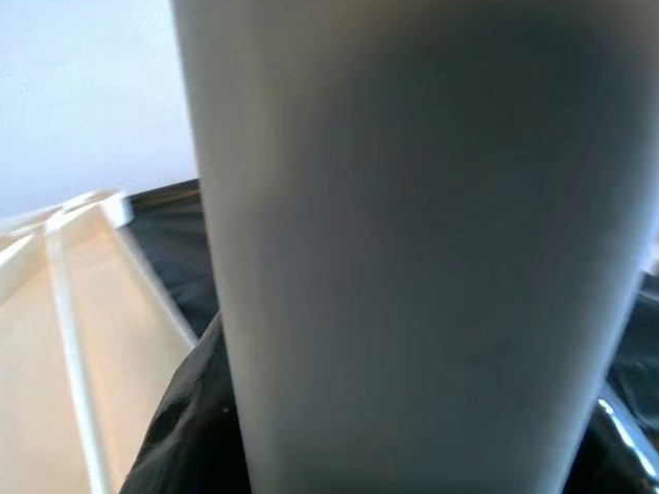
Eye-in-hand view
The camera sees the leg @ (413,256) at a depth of 2.0 in.
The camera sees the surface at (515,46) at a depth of 1.7 in.
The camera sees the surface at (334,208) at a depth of 2.0 in.
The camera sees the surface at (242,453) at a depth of 2.5 in.
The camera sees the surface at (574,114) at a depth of 1.8 in.
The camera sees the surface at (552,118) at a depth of 1.8 in.
